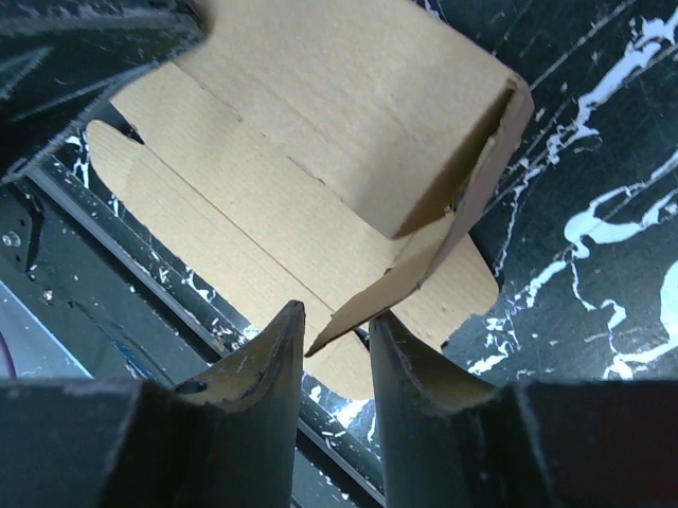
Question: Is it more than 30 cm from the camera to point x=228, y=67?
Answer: No.

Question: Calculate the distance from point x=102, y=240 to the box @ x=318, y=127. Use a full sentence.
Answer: Measured in 3D, the distance from point x=102, y=240 to the box @ x=318, y=127 is 27.8 cm.

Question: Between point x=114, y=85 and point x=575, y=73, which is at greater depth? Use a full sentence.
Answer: In this photo, of point x=114, y=85 and point x=575, y=73, the more distant one is point x=575, y=73.

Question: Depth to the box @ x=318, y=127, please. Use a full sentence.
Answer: Relative to the camera, the box @ x=318, y=127 sits at a depth of 11.1 cm.

